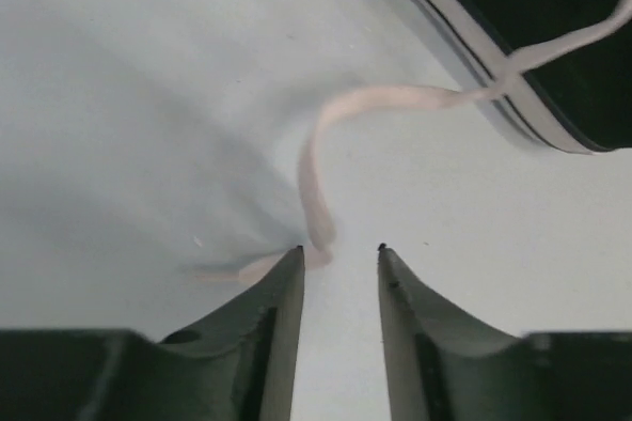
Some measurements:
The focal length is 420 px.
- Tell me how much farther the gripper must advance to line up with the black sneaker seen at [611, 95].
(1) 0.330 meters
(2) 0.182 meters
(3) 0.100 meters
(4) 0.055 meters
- 4
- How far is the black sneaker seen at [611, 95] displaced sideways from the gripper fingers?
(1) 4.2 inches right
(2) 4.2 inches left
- 1
